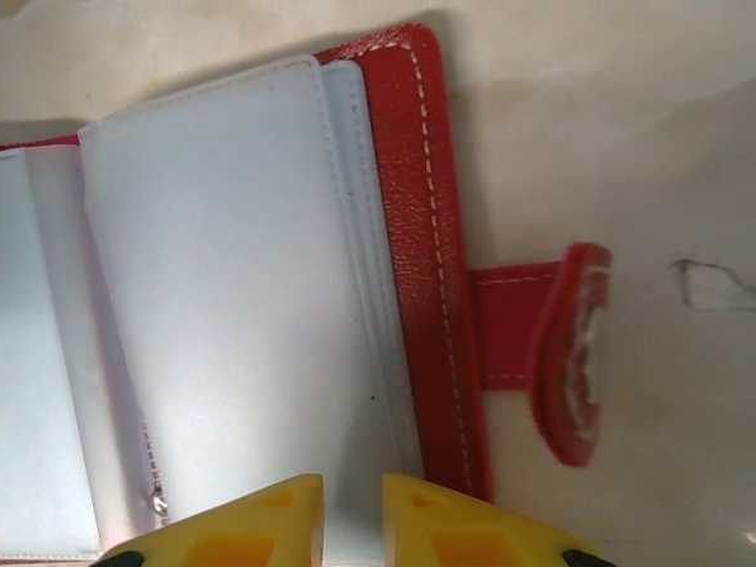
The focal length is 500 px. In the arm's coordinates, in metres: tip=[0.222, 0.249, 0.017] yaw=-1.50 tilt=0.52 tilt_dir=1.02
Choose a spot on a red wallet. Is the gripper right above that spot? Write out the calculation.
Red wallet: pixel (506, 329)
Going straight down, the gripper lands at: (357, 493)
Offset right in the picture ≈ 0.024 m
Offset up in the picture ≈ 0.033 m
Picture right, in the arm's axes = (cos(yaw), sin(yaw)) = (cos(-1.50), sin(-1.50)) = (0.071, -0.997)
Picture up, in the arm's axes = (-sin(yaw), cos(yaw)) = (0.997, 0.071)
Move = offset right · picture right + offset up · picture up = 0.024 · (0.071, -0.997) + 0.033 · (0.997, 0.071) = (0.035, -0.022) m
Target = tip + move = (0.222, 0.249) + (0.035, -0.022) = (0.257, 0.227) m
Distance to move = √(0.035² + (-0.022)²) = 0.041 m
Lined up (within 0.02 m)? 0.041 ≥ 0.02, so no
